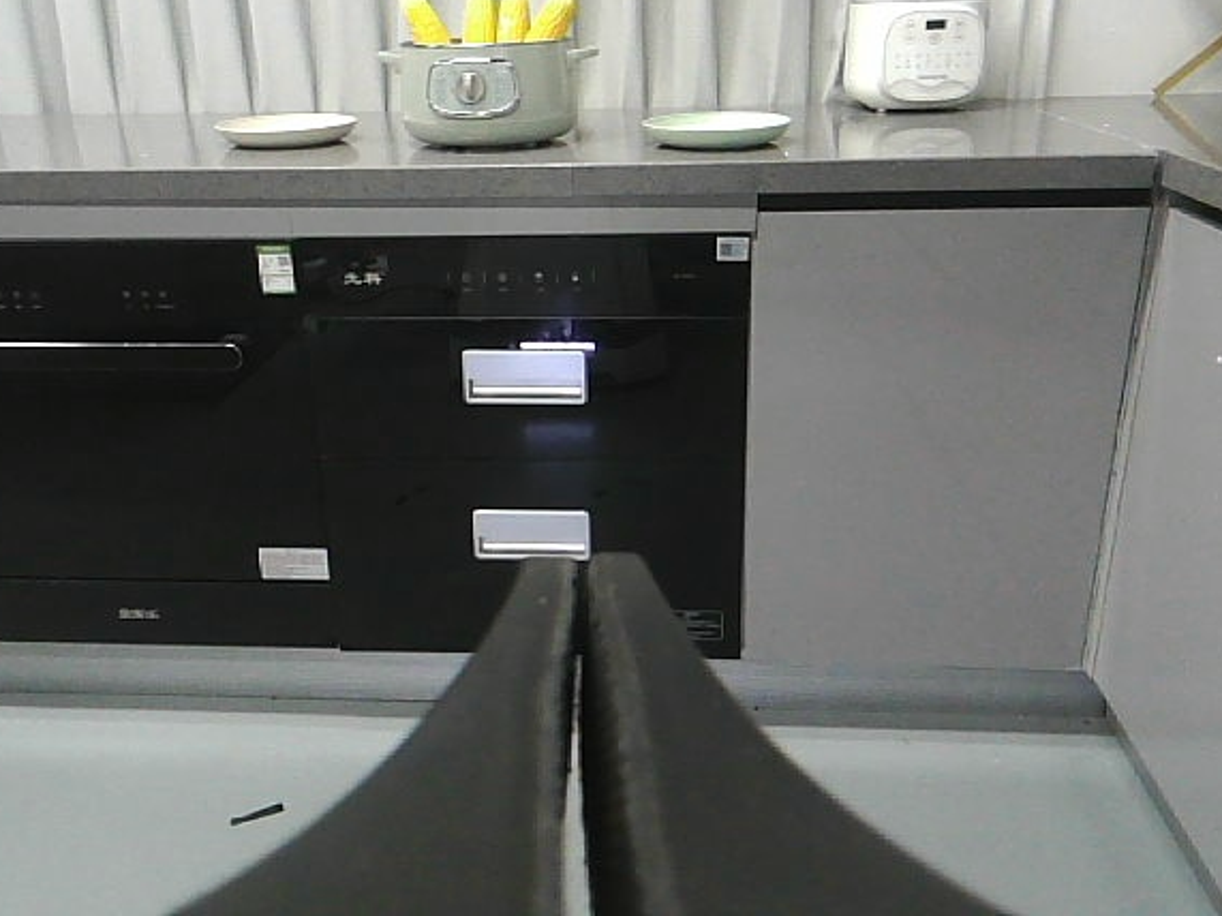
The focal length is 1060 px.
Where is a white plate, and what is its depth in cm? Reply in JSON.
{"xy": [268, 129], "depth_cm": 148.2}
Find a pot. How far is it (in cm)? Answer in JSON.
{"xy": [506, 93], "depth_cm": 135.3}
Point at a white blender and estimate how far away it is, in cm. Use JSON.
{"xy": [919, 7], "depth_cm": 158.1}
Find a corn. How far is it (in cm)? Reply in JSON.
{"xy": [553, 22], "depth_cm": 142.9}
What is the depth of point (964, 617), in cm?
147.1
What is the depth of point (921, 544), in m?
1.435
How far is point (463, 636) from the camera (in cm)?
155.3
